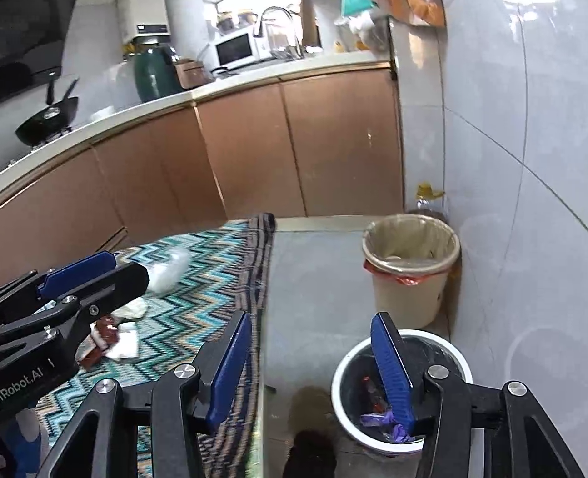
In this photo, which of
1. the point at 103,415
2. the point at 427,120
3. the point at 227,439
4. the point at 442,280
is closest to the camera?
the point at 103,415

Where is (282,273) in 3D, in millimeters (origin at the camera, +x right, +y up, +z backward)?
(-49, -143, -1166)

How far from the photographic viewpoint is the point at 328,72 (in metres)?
0.936

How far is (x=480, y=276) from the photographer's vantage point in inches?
18.61

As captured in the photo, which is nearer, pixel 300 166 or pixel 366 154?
pixel 366 154

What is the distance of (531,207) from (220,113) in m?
1.233

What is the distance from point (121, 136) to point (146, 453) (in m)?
0.977

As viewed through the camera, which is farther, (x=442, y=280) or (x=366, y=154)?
(x=366, y=154)

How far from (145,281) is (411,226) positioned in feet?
2.639

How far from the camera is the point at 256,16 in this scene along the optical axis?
136.0cm

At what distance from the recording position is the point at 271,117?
1.114 m

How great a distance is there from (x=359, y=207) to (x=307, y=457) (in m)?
1.028

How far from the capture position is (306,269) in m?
1.152

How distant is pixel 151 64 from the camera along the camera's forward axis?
1091 millimetres

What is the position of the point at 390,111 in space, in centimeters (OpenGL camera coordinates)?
(36.3, 49.4, -95.1)

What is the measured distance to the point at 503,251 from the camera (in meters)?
0.353

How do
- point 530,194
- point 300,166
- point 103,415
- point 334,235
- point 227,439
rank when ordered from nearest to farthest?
1. point 103,415
2. point 227,439
3. point 530,194
4. point 300,166
5. point 334,235

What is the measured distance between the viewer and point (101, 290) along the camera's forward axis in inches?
4.61

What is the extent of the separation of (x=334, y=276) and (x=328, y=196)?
0.378 metres

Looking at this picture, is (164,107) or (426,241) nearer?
(426,241)

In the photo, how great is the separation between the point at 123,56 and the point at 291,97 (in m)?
1.215

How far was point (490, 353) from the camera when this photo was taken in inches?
14.56

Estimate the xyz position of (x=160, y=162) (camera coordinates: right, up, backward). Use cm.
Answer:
(-54.6, 30.9, -101.8)
